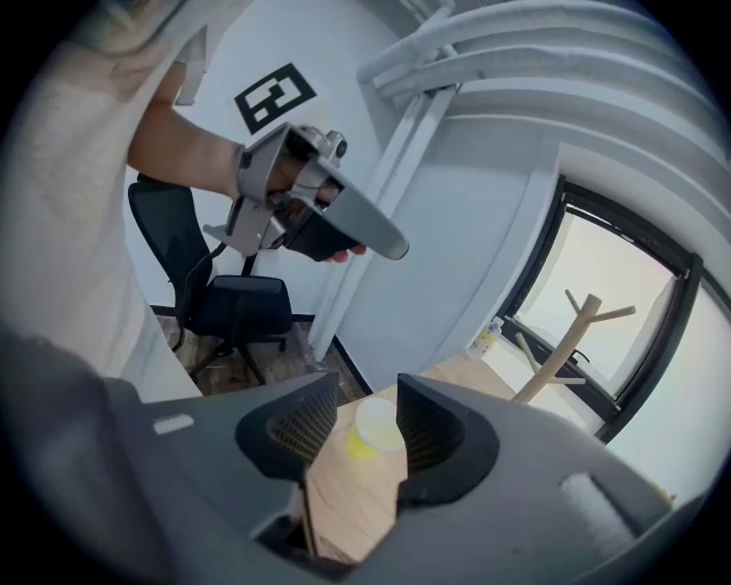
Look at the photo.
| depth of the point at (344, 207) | 12 cm |
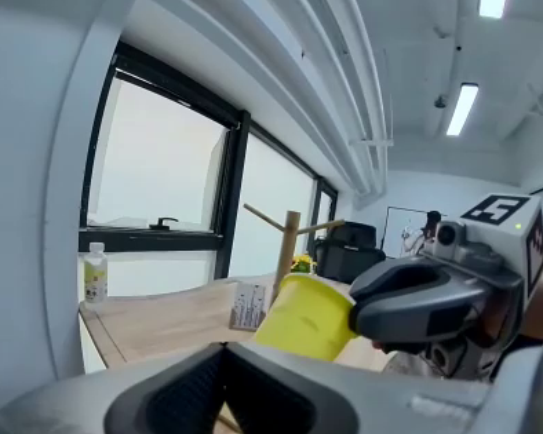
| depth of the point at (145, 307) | 51 cm |
